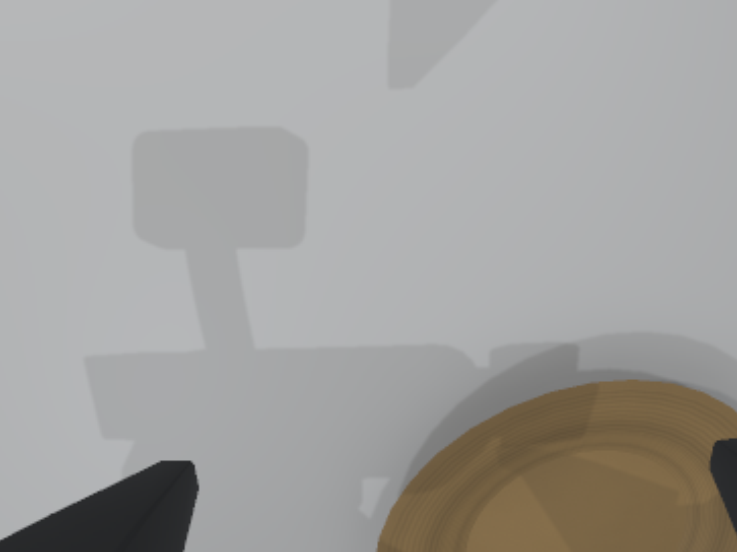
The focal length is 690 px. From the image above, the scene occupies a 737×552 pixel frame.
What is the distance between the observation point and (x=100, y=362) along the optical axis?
0.726ft

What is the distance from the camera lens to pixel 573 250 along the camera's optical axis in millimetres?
205

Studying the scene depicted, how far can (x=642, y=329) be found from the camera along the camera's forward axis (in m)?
0.214

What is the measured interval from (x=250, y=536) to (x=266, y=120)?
15.3 cm

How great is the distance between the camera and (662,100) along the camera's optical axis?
0.189 m

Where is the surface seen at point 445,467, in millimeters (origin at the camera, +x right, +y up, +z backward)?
(25, -62, -215)

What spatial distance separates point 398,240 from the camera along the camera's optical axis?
0.673 feet

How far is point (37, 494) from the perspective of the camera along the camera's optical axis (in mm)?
242

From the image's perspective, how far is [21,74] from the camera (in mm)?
189

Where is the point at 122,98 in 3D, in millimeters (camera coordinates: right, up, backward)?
(-73, 53, -192)

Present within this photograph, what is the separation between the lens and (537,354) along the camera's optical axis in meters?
0.217
